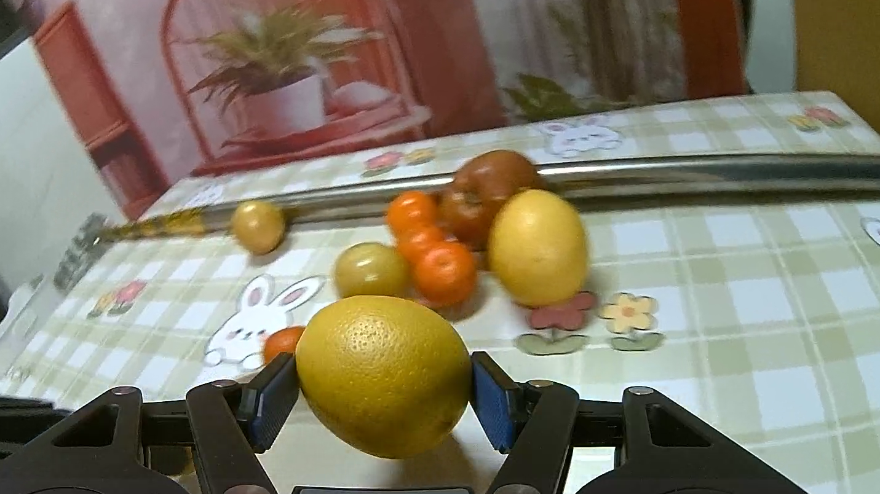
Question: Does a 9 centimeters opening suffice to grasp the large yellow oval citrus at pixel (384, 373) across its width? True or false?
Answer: True.

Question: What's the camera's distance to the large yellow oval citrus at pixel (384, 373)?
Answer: 11.8 centimeters.

